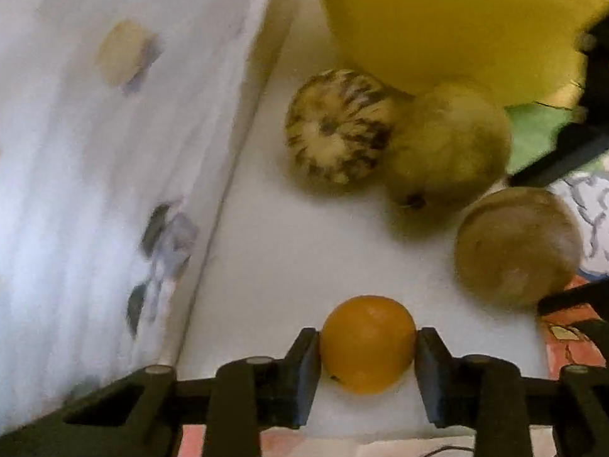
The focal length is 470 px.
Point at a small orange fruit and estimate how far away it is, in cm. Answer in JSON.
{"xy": [368, 337], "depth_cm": 14.3}
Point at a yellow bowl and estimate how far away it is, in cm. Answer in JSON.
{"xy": [417, 27], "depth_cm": 19.2}
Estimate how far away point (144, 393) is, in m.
0.083
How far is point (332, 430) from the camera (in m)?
0.149
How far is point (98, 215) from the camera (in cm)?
8.6
